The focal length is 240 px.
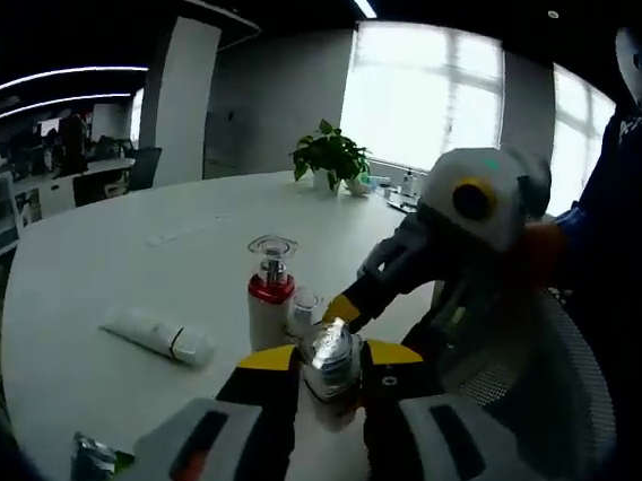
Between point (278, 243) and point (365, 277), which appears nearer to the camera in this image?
point (365, 277)

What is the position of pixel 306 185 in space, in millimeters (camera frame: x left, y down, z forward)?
(80, -312, 1338)

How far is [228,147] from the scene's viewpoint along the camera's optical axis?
3.431 meters

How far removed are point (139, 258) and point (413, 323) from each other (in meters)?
0.566

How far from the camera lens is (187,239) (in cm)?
52.9

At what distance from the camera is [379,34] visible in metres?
1.967

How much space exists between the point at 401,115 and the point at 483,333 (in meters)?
2.623

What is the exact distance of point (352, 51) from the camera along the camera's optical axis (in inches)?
85.91

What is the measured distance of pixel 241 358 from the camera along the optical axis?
26.7 centimetres

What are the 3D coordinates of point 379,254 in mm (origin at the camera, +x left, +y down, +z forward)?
(-40, 10, 162)

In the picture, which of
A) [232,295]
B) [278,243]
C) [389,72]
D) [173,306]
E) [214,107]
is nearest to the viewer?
[278,243]

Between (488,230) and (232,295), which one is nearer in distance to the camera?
(488,230)

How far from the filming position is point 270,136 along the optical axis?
119.15 inches

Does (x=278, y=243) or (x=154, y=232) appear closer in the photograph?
(x=278, y=243)

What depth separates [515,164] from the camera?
107mm

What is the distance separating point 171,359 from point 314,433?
7.60 inches

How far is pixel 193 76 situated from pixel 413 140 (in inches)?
108.35

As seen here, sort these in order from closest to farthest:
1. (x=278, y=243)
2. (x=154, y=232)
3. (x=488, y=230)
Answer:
(x=488, y=230) → (x=278, y=243) → (x=154, y=232)

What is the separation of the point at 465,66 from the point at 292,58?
7.315ft

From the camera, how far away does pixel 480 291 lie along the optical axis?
0.118m

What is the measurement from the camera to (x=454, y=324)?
0.121 meters

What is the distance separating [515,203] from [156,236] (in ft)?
2.225

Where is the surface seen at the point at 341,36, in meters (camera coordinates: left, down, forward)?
(-0.275, -2.553, 2.177)
